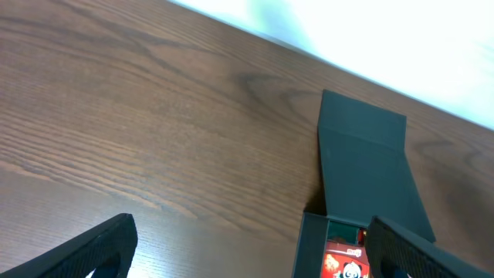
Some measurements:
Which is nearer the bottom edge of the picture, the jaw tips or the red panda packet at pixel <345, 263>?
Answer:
the red panda packet at pixel <345, 263>
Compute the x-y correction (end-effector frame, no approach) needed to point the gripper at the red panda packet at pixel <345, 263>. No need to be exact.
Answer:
right 5 inches, down 10 inches
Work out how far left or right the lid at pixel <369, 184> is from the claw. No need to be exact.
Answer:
right 8 inches
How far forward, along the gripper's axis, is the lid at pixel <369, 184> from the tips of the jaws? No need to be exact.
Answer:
~11 inches
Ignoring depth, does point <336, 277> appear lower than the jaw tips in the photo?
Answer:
yes
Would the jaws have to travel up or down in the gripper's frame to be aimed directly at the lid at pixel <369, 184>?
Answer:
down
